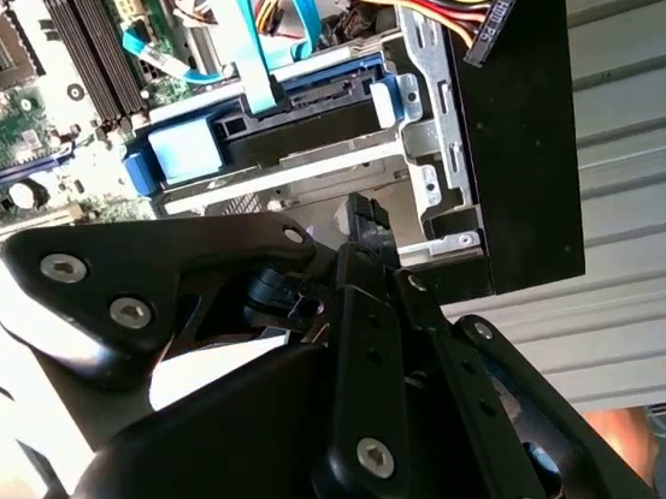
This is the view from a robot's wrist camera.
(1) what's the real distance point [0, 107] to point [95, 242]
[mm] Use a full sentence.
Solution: A string stretched from point [0, 107] to point [95, 242] would measure 333 mm.
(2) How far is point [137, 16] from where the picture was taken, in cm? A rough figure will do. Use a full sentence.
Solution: The camera is separated from point [137, 16] by 30 cm.
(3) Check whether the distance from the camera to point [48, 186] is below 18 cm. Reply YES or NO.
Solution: NO
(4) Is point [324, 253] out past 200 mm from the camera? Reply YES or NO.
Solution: NO
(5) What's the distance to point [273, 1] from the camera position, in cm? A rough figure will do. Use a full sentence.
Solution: The z-distance from the camera to point [273, 1] is 24 cm.
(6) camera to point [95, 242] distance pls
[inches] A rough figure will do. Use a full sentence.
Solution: The estimated depth of point [95, 242] from the camera is 3 in.
